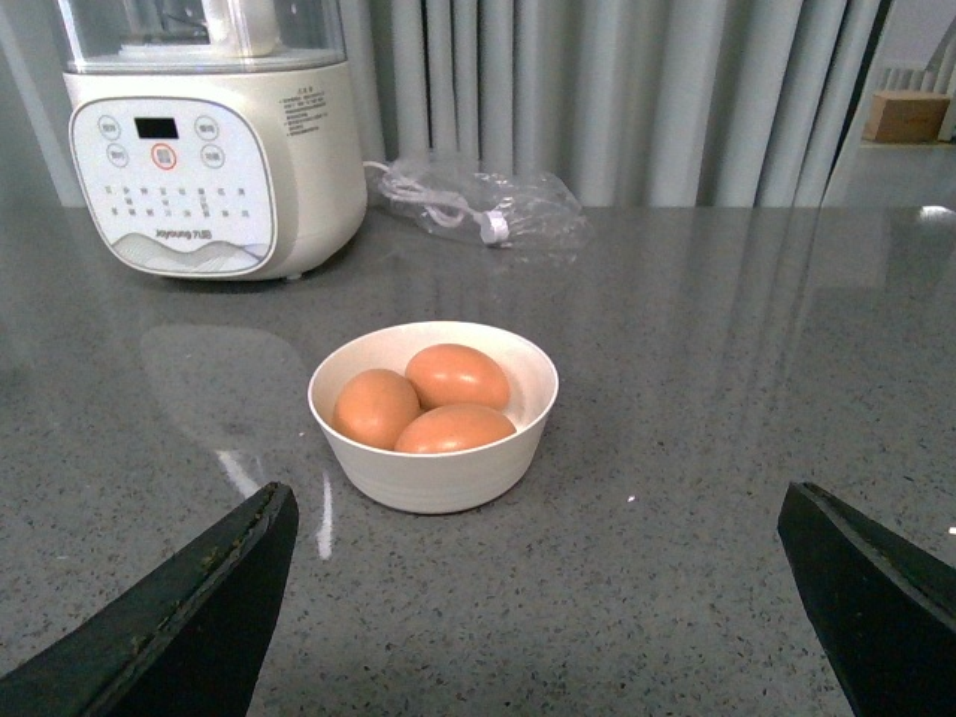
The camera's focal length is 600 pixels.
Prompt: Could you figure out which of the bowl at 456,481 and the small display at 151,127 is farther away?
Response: small display

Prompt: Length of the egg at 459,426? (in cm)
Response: 5.0

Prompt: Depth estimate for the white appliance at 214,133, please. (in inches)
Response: 16.4

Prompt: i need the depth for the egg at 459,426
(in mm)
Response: 260

